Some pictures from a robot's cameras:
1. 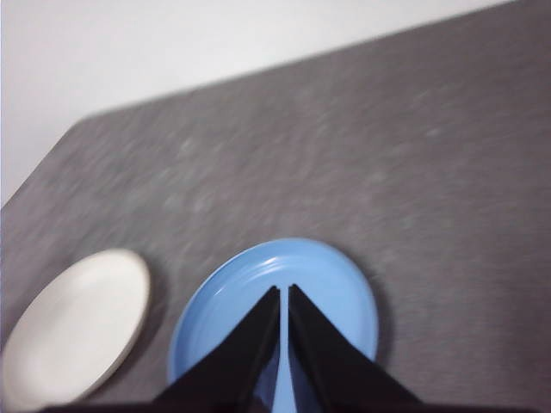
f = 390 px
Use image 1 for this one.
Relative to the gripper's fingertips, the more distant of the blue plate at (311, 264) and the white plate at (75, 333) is the white plate.
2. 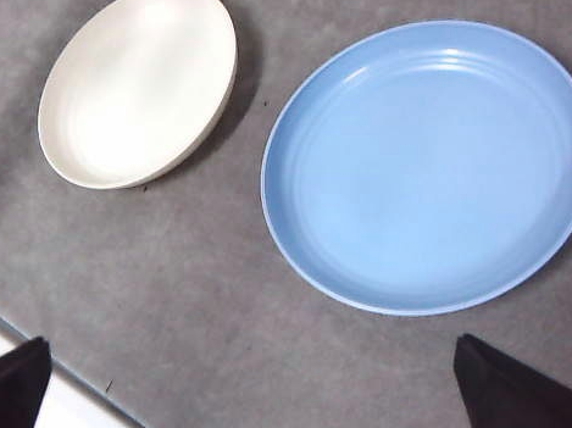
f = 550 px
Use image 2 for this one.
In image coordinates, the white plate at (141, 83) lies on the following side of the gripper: left.
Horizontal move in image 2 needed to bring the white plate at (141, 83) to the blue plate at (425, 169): right.
